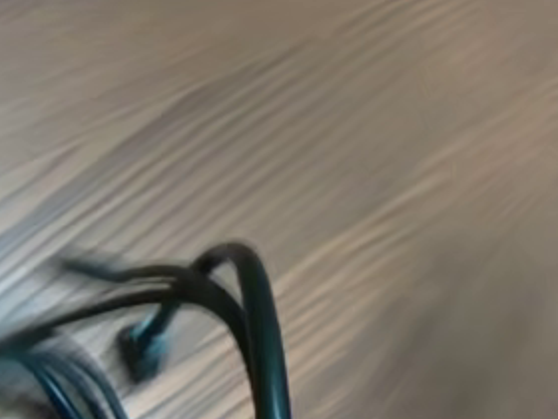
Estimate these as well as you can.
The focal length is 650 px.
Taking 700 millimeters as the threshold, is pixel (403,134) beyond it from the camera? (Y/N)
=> N
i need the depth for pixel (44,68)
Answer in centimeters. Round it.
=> about 35 centimeters
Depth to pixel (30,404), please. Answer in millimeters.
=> about 274 millimeters
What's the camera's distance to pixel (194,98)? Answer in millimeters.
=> about 389 millimeters
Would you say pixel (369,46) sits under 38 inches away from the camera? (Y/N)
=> Y
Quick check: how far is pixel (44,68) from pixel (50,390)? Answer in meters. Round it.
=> about 0.17 meters
